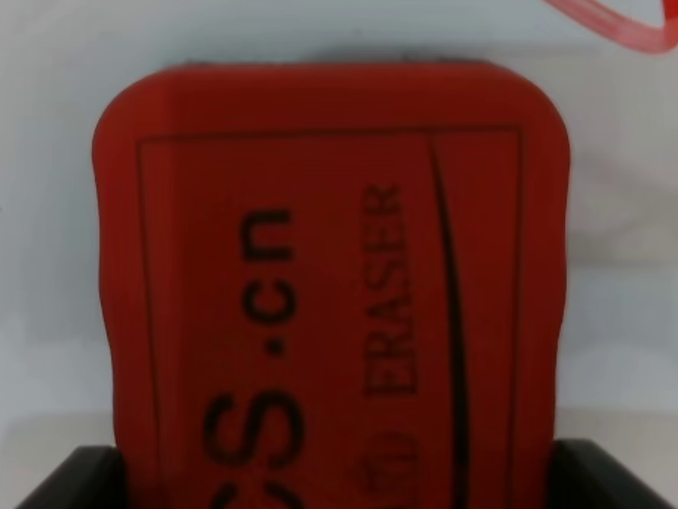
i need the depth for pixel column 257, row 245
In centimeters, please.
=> 10.3
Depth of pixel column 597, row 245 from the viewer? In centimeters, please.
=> 12.8
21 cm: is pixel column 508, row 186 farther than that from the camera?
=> nope
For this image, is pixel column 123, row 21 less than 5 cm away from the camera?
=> nope
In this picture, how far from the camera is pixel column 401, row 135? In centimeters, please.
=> 10.2
